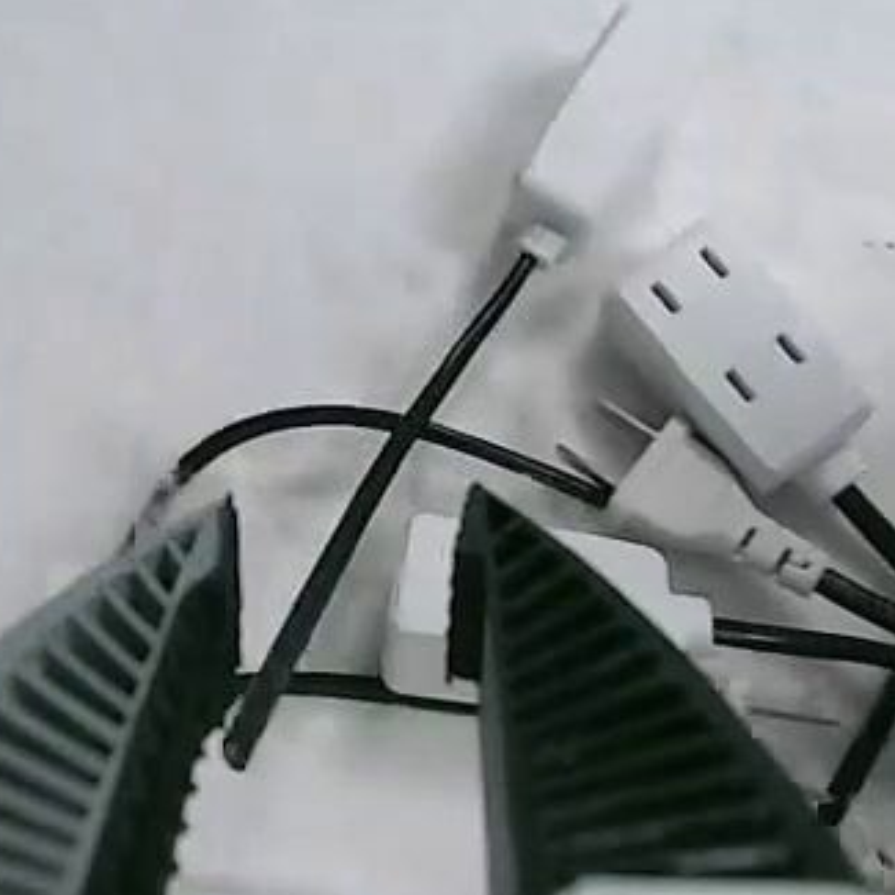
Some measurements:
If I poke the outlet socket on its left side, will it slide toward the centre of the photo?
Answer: No
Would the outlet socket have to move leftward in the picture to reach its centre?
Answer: Yes
